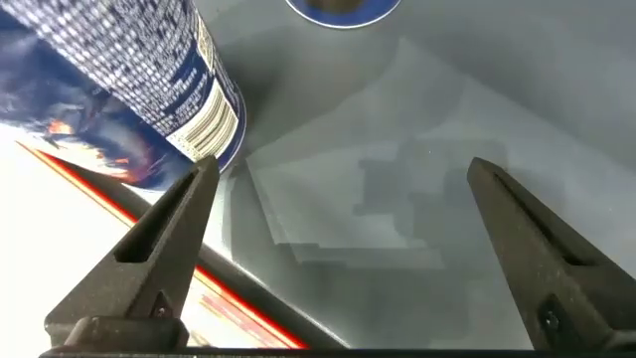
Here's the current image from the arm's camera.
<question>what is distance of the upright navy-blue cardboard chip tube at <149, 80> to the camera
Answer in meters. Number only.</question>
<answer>0.085</answer>
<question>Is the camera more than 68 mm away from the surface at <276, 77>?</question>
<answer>Yes.</answer>
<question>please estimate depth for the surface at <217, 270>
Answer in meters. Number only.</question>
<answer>0.138</answer>
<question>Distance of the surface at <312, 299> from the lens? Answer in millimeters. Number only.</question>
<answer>132</answer>
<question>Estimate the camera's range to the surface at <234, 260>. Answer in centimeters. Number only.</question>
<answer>13.7</answer>
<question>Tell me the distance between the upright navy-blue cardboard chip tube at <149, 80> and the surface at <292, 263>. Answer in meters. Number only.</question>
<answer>0.086</answer>
